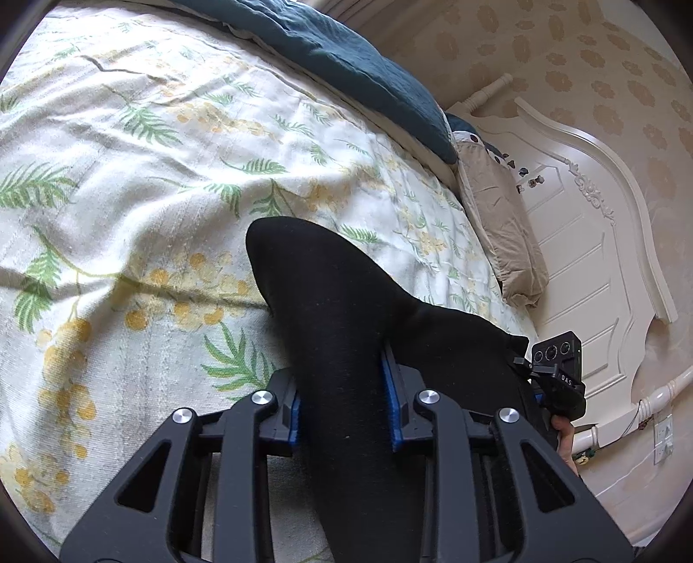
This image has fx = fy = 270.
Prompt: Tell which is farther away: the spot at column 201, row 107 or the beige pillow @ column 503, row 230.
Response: The beige pillow @ column 503, row 230, it's more distant.

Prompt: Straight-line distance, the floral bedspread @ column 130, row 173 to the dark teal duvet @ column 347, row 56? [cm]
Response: roughly 49.4 cm

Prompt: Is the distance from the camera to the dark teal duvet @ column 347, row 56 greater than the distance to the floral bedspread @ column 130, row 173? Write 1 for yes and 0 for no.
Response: 1

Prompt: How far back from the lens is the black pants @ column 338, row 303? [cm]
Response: Approximately 9.6 cm.

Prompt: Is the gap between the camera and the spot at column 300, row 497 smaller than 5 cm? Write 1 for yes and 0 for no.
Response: 0

